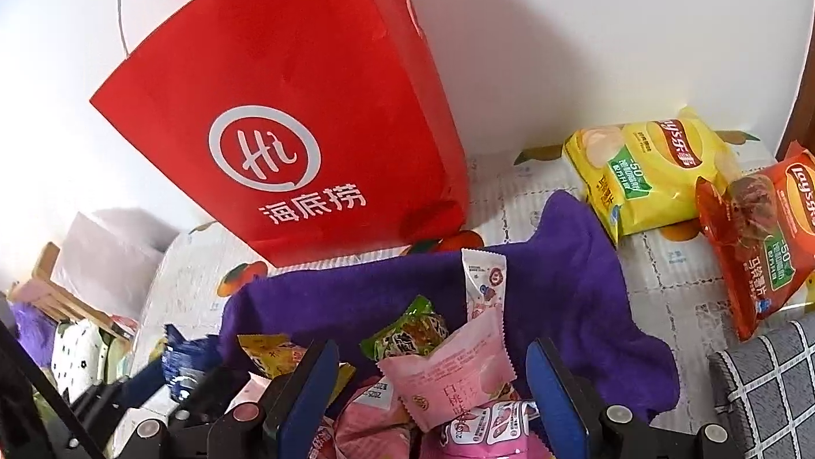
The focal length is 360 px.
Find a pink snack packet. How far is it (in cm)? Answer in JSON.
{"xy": [469, 369], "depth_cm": 19.0}
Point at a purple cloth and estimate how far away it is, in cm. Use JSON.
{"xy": [564, 286], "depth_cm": 24.5}
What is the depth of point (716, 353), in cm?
18.2
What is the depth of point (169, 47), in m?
0.135
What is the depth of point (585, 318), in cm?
22.6
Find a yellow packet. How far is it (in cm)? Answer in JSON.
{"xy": [642, 171], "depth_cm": 24.7}
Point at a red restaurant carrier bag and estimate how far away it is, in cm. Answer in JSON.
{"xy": [289, 99], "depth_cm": 18.3}
